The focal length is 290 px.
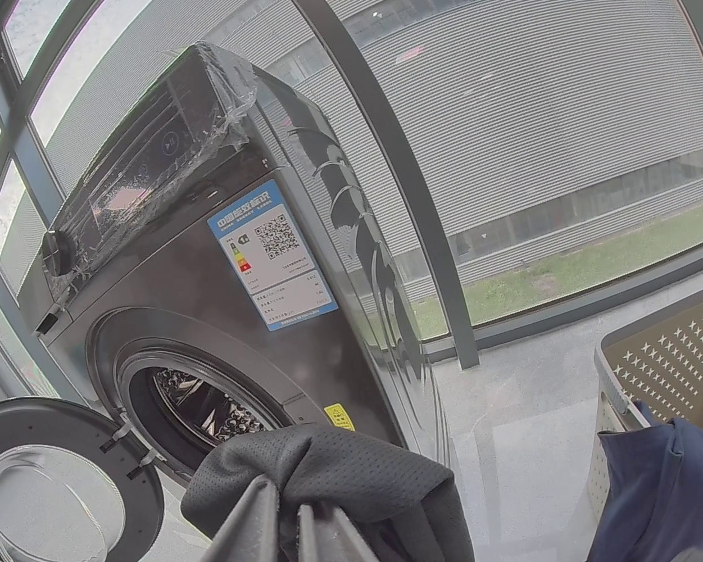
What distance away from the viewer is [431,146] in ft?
2.992

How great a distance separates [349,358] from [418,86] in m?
0.924

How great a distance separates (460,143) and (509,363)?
712 mm

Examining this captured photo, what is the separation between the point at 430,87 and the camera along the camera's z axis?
2.765ft

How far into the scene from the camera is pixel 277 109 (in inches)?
9.63

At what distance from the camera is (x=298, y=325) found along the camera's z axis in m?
0.244

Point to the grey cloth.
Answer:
[370,498]

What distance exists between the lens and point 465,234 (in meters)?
0.999

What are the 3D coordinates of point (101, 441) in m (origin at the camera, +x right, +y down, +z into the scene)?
(-0.435, 0.281, 0.342)

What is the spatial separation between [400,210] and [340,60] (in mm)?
471

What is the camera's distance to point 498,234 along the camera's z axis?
3.223ft

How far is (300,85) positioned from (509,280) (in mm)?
950

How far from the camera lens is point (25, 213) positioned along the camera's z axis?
42.54 inches

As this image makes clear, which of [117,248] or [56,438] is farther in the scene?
[56,438]

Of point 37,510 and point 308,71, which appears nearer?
point 37,510

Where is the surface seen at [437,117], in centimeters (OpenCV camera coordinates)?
(28.4, -50.9, 87.6)

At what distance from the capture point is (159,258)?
237 mm

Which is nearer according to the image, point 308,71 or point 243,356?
point 243,356
